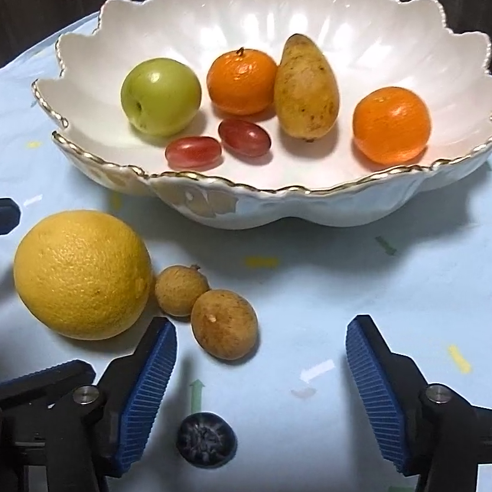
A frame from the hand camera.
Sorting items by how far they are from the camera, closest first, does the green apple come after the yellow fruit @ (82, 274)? yes
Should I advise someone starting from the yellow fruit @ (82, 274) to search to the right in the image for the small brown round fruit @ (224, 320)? yes
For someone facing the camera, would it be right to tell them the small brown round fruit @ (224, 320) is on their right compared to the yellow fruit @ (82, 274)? no
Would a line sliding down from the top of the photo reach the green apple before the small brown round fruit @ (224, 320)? yes
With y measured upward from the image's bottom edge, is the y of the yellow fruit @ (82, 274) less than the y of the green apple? yes
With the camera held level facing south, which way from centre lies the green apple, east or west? east
